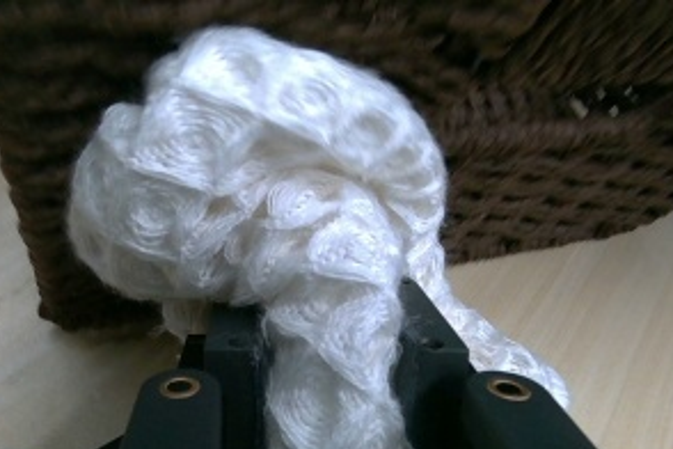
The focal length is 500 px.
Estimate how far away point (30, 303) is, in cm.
15.6
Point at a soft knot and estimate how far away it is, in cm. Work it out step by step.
Pixel: (266, 216)
Edges: (165, 59), (402, 416)
Size in the image = √((402 − 165)² + (416 − 59)²) = 429 px
Actual size ≈ 6.0 cm
Distance from the camera = focal length × actual size / size in the image = 500 × 6.0 / 429 = 7.0 cm
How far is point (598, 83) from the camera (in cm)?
10.9
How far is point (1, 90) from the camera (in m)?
0.073
